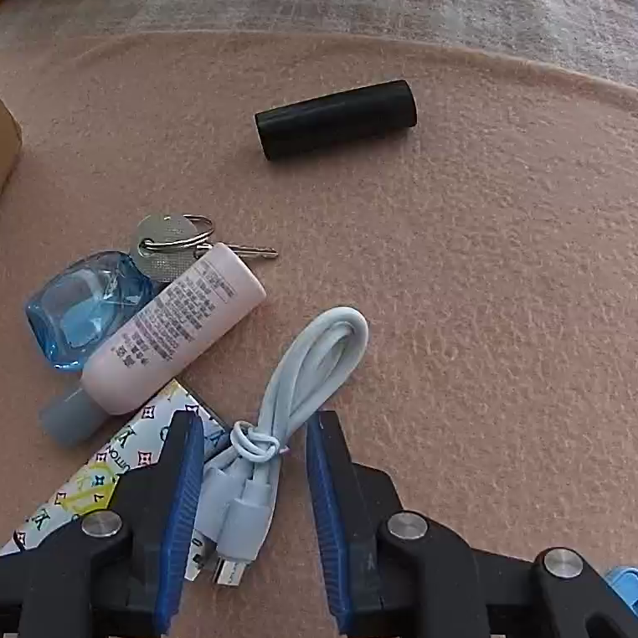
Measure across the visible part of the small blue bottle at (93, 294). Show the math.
Actual span ≈ 3.8 cm
Opposite edges: (41, 347), (131, 258)
Span in pixels = √((131 − 41)² + (347 − 258)²) = 127 px
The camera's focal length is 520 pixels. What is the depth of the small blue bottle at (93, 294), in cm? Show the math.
Depth = focal length × actual span / span in pixels = 520 × 3.8 / 127 = 15.6 cm
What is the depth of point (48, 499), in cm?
13.8
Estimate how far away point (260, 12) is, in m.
0.209
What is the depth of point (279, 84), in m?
0.184
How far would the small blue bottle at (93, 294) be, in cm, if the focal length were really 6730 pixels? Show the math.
Depth = focal length × actual span / span in pixels = 6730 × 3.8 / 127 = 201.4 cm
